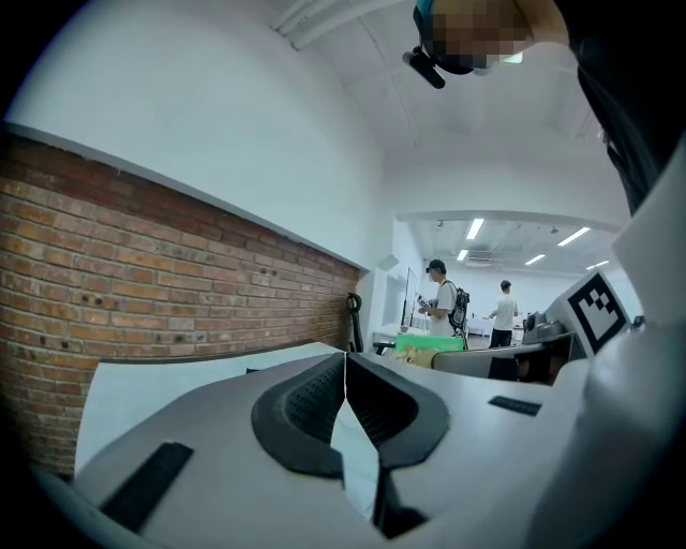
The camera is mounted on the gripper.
1. Of pixel <458, 237> and pixel <364, 193>, which is a longer way from the camera?
pixel <458, 237>
2. What distance separates pixel <493, 238> from the camera (metres)?
Pixel <493, 238> sits about 3.64 m away.
3. Range to pixel <371, 149> (metres)?
1.61 m or so.
4. Is pixel <385, 246> nearer the camera than pixel <388, 286> is?
Yes
5. Guess how far pixel <478, 209> is from the lens. Measure in metres.
Close to 1.33 m.
6. If you stretched a string from pixel <388, 286> straight to pixel <458, 237>, how long would it be (metres)?
That's roughly 3.36 m.
